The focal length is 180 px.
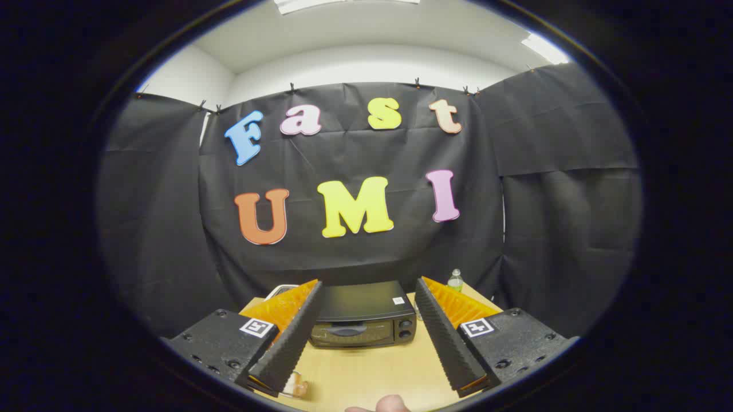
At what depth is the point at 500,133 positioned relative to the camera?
34.09 inches

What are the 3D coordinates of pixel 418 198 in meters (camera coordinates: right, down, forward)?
(0.243, -0.062, 0.930)

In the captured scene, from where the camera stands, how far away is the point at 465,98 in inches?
38.63

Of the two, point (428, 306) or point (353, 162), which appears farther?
point (353, 162)

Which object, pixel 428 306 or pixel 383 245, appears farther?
pixel 383 245

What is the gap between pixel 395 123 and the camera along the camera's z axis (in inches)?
37.90

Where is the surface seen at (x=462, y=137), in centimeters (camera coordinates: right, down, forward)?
(56.2, -50.7, 96.2)

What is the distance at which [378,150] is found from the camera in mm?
941

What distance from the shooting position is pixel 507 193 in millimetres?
908

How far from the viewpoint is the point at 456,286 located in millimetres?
577

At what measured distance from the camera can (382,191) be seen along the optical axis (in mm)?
921

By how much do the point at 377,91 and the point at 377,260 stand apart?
117.4cm

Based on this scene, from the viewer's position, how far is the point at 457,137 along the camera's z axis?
3.186ft

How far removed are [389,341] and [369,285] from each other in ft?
0.861

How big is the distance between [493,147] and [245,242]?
161.4 cm

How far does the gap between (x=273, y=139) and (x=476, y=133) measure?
124.4 cm

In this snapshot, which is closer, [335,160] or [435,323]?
[435,323]

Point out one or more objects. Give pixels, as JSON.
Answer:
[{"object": "pale wood-grain tabletop", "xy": [372, 372]}, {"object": "small clear plastic bottle", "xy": [455, 280]}]
